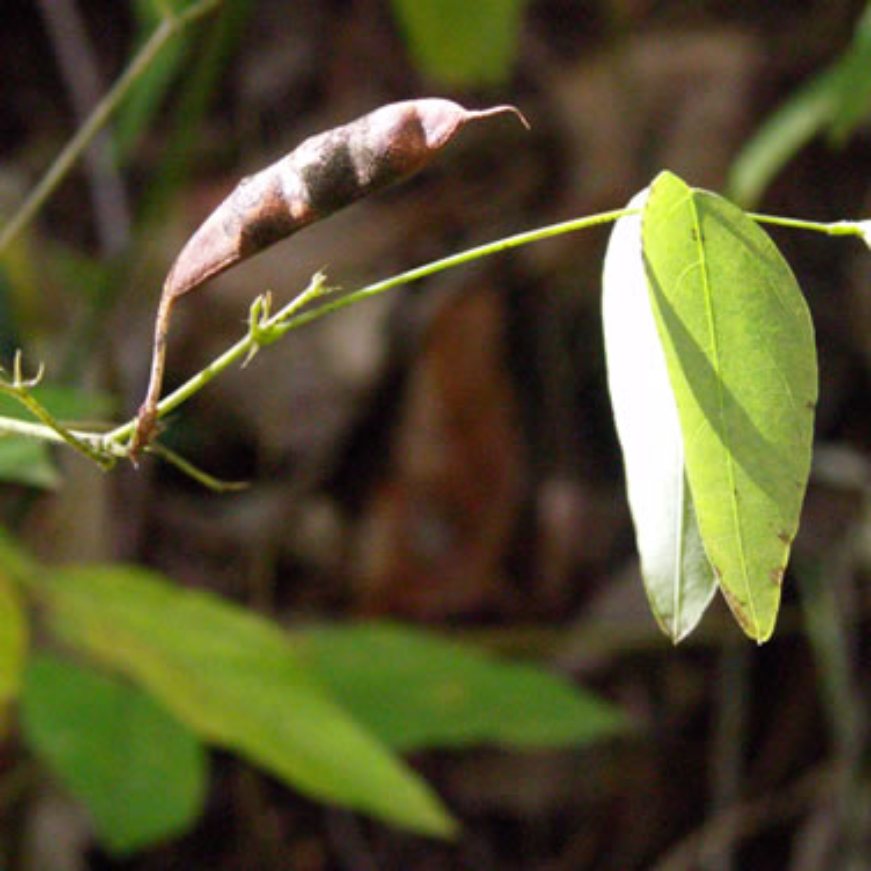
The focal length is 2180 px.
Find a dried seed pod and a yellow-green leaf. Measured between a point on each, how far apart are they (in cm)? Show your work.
Dried seed pod: at (302, 205), depth ≈ 19.5 cm
Yellow-green leaf: at (649, 441), depth ≈ 19.6 cm
Difference across the image ≈ 3.8 cm
Depth difference = 19.6 - 19.5 = 0.1 cm
Total distance = sqrt(difference across the image^2 + depth difference^2) = sqrt(3.8^2 + 0.1^2) = 3.8 cm
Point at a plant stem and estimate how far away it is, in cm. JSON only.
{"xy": [452, 260], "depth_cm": 19.2}
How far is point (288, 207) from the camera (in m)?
0.195
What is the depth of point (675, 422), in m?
0.196
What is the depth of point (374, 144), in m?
0.192
